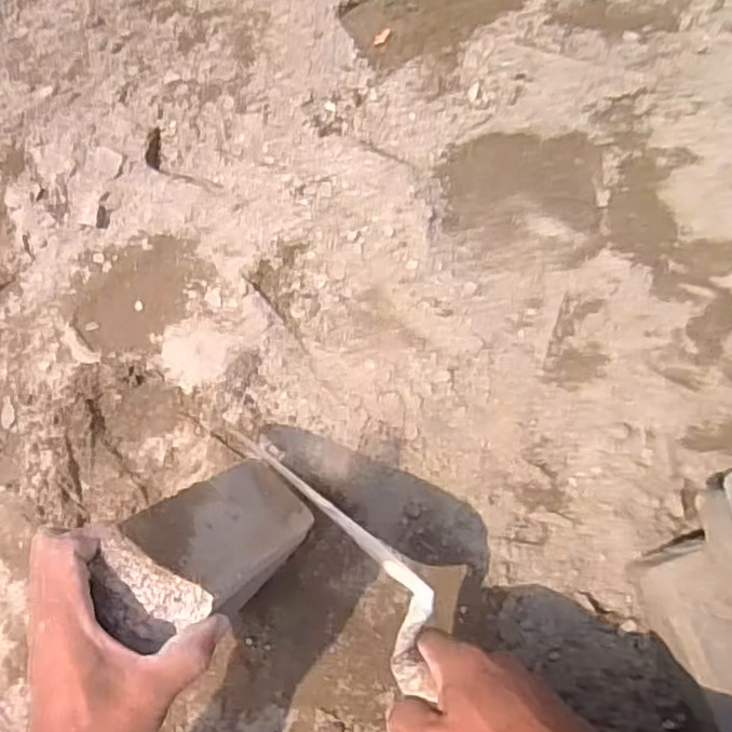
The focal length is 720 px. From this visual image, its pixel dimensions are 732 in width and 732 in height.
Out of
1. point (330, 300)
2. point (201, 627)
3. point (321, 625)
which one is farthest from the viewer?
point (330, 300)

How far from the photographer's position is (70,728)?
0.977ft

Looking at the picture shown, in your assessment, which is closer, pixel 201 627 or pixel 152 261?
pixel 201 627

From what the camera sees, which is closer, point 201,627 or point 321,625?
point 201,627

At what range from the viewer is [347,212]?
55.3 centimetres

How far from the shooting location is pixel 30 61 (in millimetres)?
577

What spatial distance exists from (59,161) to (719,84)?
0.470 meters

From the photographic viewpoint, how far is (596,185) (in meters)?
0.568

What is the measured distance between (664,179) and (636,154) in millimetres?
25

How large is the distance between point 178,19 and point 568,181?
32.1cm

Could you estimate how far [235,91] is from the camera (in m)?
0.573

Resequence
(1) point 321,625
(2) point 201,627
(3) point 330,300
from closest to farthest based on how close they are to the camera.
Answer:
(2) point 201,627 < (1) point 321,625 < (3) point 330,300

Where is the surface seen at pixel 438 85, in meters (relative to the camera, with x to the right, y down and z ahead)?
(0.044, -0.199, 0.573)

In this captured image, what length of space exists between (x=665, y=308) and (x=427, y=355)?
0.512 feet

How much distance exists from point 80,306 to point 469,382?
0.295 m

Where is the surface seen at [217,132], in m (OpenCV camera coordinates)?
(-0.118, -0.178, 0.567)

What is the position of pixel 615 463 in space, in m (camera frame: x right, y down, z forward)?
(0.155, 0.067, 0.512)

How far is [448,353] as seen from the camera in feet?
1.767

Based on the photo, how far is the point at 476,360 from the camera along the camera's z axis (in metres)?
0.539

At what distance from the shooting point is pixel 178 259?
1.789ft

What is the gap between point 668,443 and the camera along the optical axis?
1.710 feet

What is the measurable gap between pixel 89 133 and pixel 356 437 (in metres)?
0.320

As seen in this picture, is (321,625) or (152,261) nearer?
(321,625)
